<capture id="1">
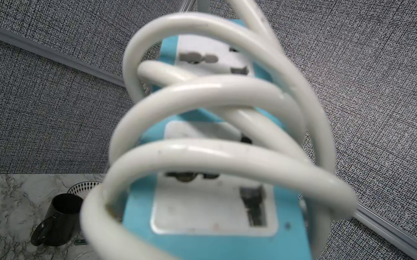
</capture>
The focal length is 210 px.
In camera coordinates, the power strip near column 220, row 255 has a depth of 0.056 m.
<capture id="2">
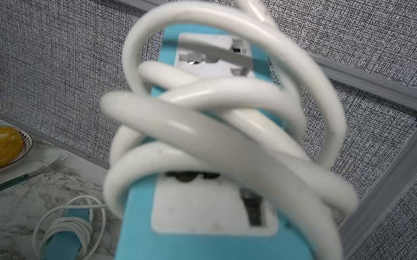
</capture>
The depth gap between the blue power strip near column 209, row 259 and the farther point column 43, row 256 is 0.321 m.
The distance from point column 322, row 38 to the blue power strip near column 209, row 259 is 0.464 m.
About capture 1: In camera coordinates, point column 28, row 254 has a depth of 0.528 m.
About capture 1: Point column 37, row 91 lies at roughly 0.717 m from the camera.
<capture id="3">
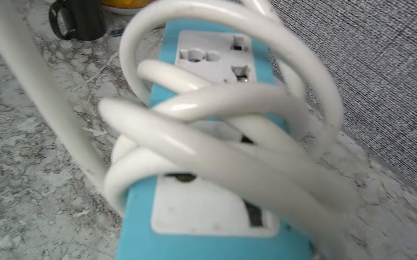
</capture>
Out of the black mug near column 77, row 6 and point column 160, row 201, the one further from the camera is the black mug near column 77, row 6.
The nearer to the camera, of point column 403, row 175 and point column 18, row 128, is point column 18, row 128.
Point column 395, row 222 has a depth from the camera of 0.382 m.
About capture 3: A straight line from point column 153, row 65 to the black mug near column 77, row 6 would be 0.479 m long.
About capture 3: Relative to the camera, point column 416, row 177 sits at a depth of 0.381 m.
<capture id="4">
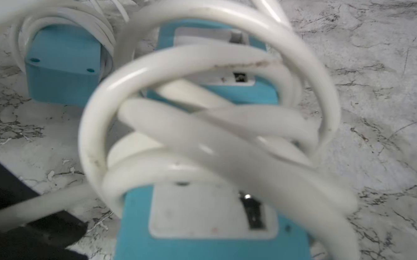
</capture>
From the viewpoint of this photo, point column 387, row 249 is 0.164 m away.
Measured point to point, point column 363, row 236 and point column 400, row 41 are 0.277 m apart.
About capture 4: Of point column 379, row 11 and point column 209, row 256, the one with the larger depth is point column 379, row 11.
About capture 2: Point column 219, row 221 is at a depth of 0.061 m.
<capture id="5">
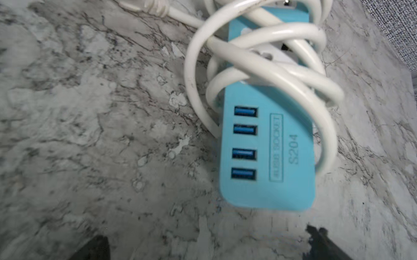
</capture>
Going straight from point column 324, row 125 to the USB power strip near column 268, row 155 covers 0.031 m.
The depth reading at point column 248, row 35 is 0.109 m.
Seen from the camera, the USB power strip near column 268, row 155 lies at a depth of 0.107 m.
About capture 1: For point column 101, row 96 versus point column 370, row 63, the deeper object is point column 101, row 96.
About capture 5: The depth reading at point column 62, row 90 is 0.117 m.
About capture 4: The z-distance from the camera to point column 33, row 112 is 0.239 m.
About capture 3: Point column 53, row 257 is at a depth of 0.262 m.
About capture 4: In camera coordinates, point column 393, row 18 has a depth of 0.323 m.
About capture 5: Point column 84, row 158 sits 0.114 m from the camera.
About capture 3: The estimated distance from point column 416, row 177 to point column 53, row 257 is 0.590 m.
